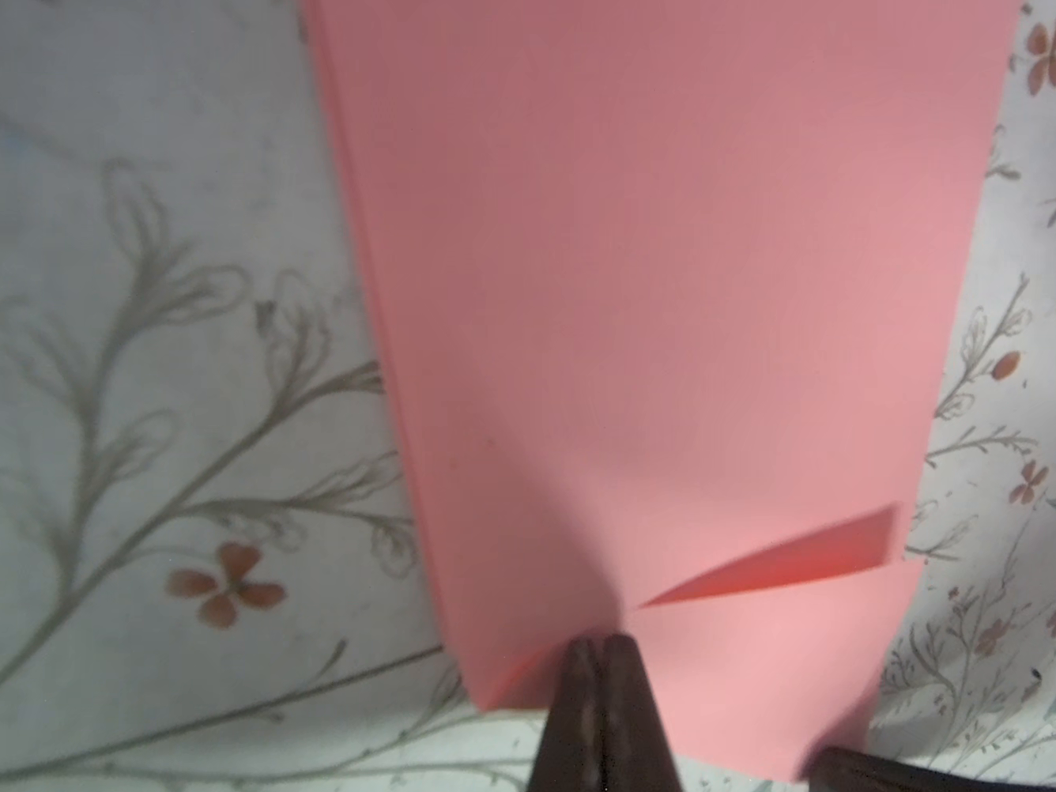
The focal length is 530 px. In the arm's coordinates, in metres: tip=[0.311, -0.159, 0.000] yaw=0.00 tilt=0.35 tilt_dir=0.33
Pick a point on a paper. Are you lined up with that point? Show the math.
Paper: pixel (662, 107)
Going straight down, the gripper lands at: (594, 655)
Error right in the picture: about 0.009 m
Error up in the picture: about 0.086 m
Picture right, in the arm's axes = (cos(yaw), sin(yaw)) = (cos(0.00), sin(0.00)) = (1.000, 0.000)
Picture up, in the arm's axes = (-sin(yaw), cos(yaw)) = (0.000, 1.000)
Move = error right * picture right + error up * picture up = 0.009 * (1.000, 0.000) + 0.086 * (0.000, 1.000) = (0.009, 0.086) m
Goal = tip + move = (0.311, -0.159) + (0.009, 0.086) = (0.320, -0.073) m
Length of the move = sqrt(0.009^2 + 0.086^2) = 0.086 m
Lined up (within 0.02 m)? 0.086 >= 0.02, so no
